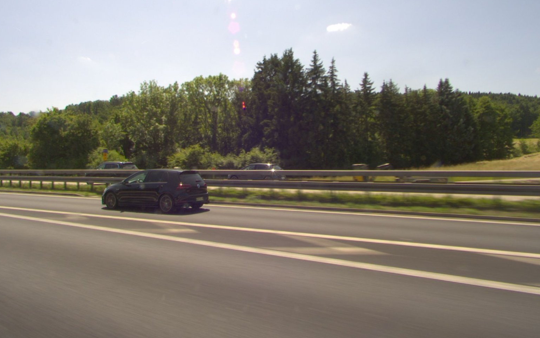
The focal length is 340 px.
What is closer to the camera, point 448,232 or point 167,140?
point 448,232

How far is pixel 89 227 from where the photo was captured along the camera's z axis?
8.45 m

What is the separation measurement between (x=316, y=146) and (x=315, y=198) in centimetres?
3831

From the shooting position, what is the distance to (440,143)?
213 feet

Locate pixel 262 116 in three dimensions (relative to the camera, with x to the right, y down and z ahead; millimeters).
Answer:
(-1450, -8639, 59194)

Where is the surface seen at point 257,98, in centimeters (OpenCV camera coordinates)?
(-223, -1214, 6127)

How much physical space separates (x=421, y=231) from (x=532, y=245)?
79.5 inches

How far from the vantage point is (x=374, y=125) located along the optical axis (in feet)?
196

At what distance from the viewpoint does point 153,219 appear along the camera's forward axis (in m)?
9.82

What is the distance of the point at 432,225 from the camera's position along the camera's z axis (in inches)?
364

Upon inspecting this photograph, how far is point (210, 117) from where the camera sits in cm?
7427

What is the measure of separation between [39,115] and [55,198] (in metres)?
44.0

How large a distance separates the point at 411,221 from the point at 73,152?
48.6 metres

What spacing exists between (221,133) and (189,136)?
7.29m

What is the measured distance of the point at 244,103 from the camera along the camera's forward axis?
6879 cm

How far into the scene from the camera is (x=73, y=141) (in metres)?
47.7

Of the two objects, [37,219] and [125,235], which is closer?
[125,235]

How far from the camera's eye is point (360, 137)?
58.2 meters

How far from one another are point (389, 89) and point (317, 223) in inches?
2291

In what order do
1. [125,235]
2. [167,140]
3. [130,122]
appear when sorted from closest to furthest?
[125,235] → [167,140] → [130,122]

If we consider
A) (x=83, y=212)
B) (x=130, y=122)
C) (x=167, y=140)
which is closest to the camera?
(x=83, y=212)

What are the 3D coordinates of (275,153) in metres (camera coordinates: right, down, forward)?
(0.73, -2.15, 51.29)

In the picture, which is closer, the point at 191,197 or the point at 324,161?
the point at 191,197
